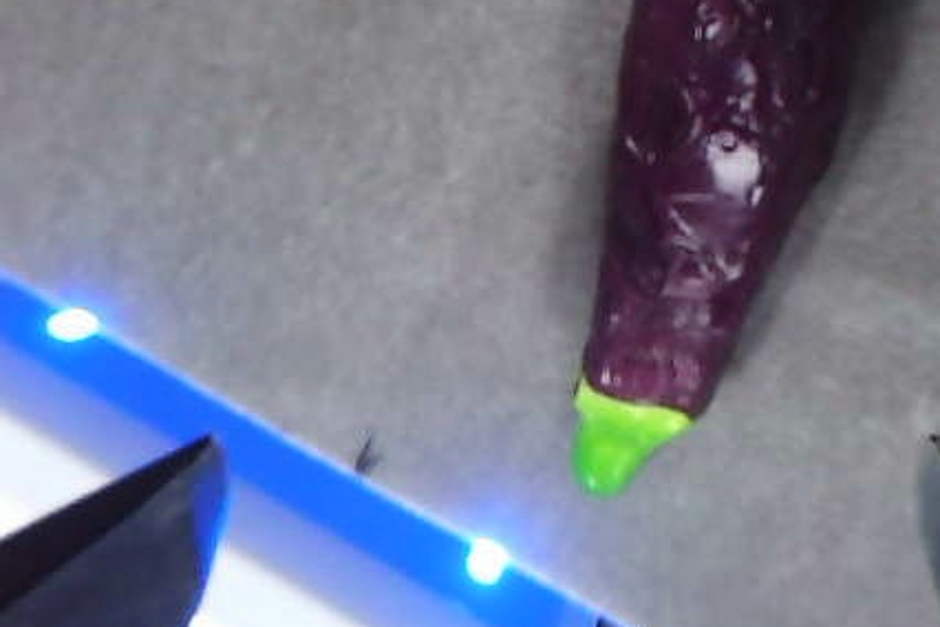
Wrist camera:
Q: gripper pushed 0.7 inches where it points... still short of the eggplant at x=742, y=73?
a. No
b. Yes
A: b
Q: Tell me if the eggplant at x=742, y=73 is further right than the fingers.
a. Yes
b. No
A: a
